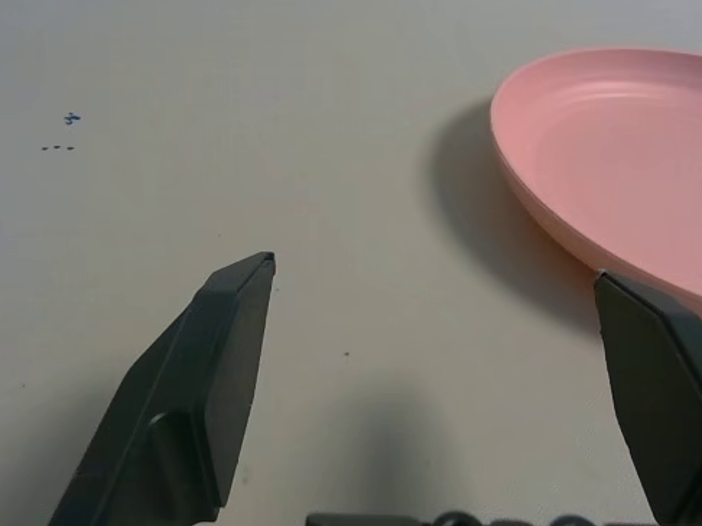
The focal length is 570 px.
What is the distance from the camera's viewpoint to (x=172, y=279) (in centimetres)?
21.6

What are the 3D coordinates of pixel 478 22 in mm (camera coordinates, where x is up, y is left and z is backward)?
(159, -85, -367)

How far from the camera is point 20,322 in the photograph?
0.669ft

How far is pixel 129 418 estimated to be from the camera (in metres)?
0.08

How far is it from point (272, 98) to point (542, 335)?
0.20 meters

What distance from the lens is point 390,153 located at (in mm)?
272

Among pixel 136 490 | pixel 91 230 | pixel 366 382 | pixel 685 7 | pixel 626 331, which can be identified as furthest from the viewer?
pixel 685 7

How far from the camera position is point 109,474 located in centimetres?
7.2

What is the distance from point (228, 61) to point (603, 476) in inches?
11.56

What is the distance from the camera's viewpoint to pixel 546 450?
0.528 ft

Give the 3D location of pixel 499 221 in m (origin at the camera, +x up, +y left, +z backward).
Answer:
(0.017, -0.062, -0.233)

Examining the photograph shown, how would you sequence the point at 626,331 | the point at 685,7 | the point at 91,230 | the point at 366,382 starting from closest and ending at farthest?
the point at 626,331
the point at 366,382
the point at 91,230
the point at 685,7

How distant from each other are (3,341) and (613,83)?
299 millimetres

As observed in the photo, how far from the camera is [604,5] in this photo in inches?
14.82

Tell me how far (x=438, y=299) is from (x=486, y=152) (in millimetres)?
95

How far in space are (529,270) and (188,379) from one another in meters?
0.16

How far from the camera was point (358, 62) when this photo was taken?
1.090ft

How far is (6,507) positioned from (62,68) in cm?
26.1

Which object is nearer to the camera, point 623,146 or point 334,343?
point 334,343

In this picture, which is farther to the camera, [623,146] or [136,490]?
[623,146]

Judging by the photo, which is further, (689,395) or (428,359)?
(428,359)

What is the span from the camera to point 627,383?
0.346 ft

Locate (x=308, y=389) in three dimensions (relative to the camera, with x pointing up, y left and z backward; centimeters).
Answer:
(-4.0, 1.3, -18.0)
